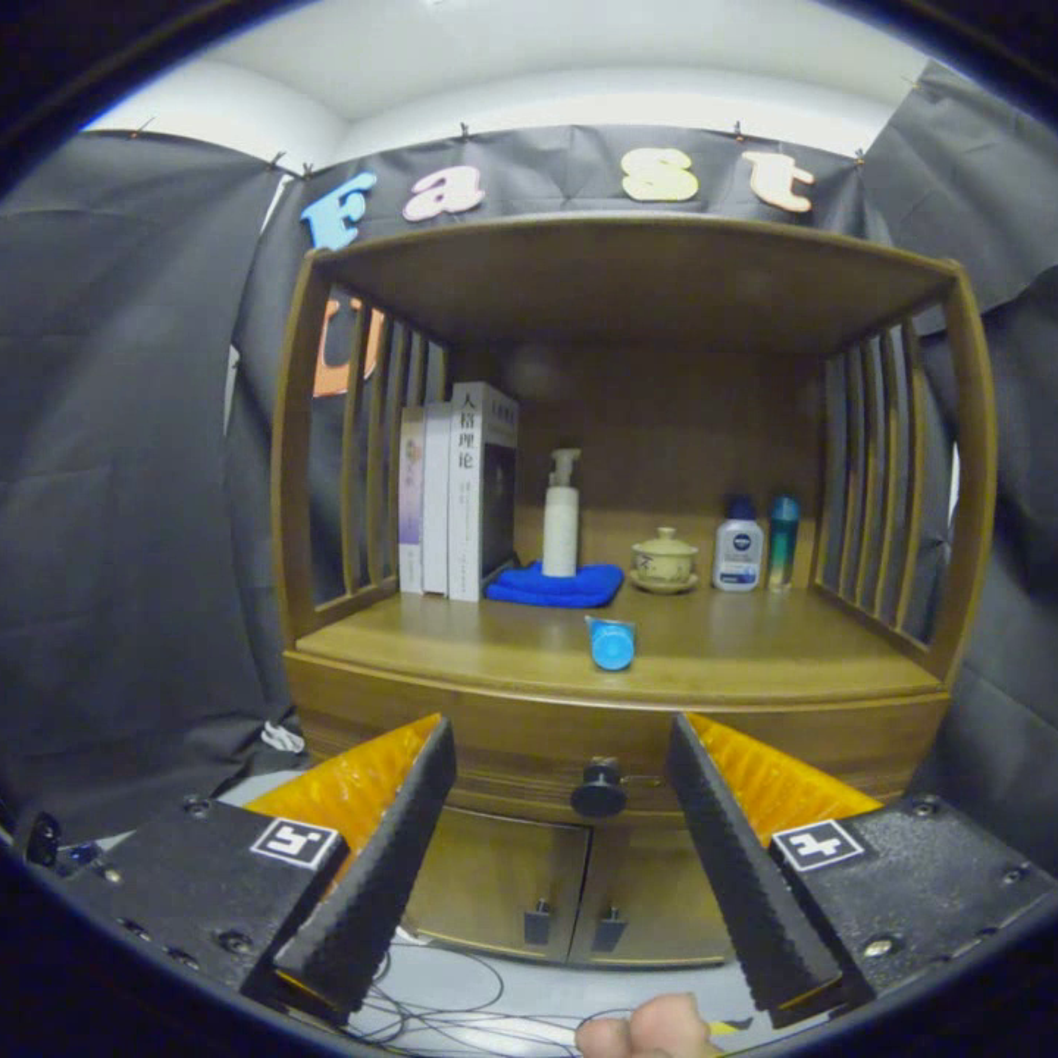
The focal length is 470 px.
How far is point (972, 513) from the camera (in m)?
0.247
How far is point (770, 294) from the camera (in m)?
0.369
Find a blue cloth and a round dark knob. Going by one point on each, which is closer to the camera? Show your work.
Blue cloth: pixel (523, 585), depth ≈ 50.8 cm
Round dark knob: pixel (595, 795), depth ≈ 24.7 cm
Depths: 24.7 < 50.8
Closer to the camera: round dark knob
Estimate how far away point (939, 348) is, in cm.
69.8
